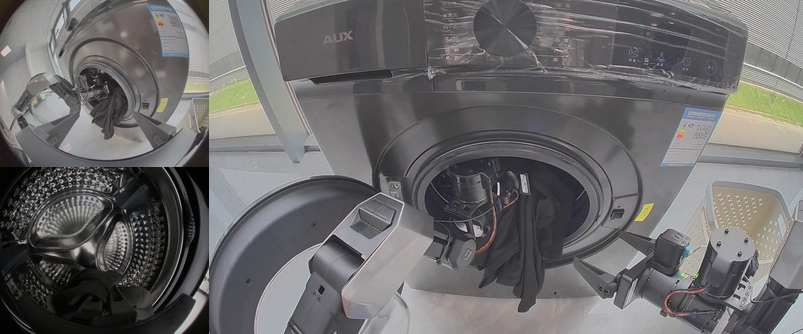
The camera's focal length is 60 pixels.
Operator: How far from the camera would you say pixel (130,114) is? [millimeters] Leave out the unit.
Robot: 190
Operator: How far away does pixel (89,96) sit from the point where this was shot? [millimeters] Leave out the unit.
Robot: 242
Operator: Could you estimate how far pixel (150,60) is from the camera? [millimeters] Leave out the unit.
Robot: 85
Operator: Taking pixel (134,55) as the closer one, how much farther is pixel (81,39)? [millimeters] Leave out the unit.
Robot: 46
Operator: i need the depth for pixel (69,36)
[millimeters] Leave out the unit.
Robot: 154
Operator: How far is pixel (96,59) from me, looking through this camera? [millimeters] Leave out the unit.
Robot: 167
